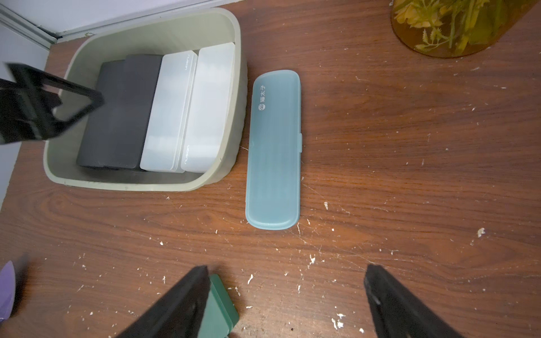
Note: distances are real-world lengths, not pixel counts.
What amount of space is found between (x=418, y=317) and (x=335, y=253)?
0.622ft

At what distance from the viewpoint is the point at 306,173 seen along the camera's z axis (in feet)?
0.880

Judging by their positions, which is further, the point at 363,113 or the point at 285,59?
the point at 285,59

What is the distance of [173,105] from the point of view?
1.039ft

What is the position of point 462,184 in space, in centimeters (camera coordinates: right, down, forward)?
(21.7, 1.6, 22.1)

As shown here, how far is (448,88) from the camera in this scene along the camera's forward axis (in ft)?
0.802

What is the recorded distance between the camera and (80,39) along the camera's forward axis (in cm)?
49.0

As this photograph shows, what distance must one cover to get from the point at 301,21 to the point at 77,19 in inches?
21.74

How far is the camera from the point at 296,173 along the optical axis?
10.05 inches

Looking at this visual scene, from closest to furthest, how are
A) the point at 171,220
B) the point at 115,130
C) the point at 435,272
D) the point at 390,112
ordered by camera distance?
the point at 435,272
the point at 390,112
the point at 171,220
the point at 115,130

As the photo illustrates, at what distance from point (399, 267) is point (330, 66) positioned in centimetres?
26.8

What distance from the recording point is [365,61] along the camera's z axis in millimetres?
278

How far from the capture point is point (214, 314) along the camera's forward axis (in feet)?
0.768

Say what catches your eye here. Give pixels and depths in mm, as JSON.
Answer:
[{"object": "teal case", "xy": [274, 149], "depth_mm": 267}]

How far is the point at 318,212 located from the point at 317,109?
0.460 feet

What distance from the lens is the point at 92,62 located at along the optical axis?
14.30 inches

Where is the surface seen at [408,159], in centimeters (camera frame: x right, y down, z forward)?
(16.6, -1.2, 24.0)

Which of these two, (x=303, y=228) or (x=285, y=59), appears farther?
(x=285, y=59)
